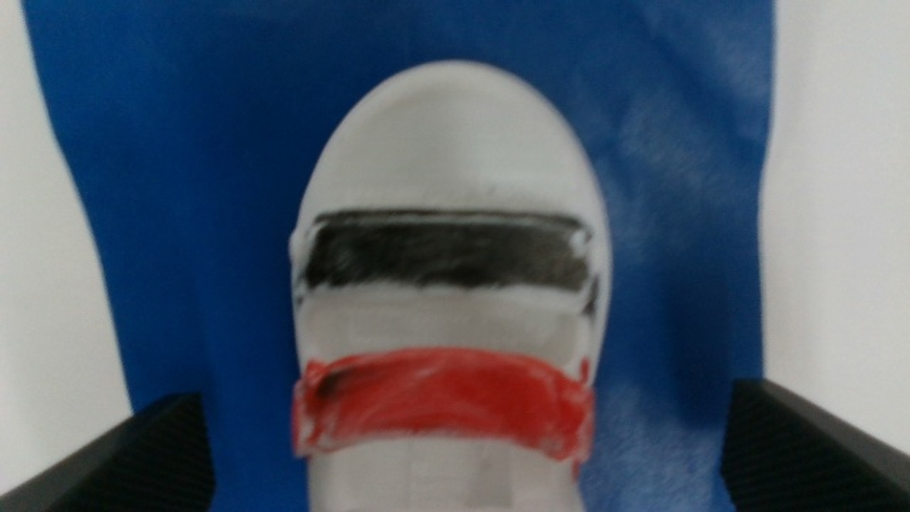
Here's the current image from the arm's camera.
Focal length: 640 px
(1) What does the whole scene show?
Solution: A white object with a rounded end, looking like a sandal or slipper, has one black band and one red band across it. It lies on a blue sheet-like material over a pale surface. Dark, blurry gripper tips show at the lower left and lower right.
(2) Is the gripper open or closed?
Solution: It is open.
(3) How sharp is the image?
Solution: The image is soft and somewhat blurry throughout.
(4) How much should the claw move across and up or down to aim at the shoe at pixel x=448, y=327? In metres, please.
Solution: left by 0.008 m, then up by 0.023 m
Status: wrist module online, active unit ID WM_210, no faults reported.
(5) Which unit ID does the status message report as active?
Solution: The active unit ID is WM_210.
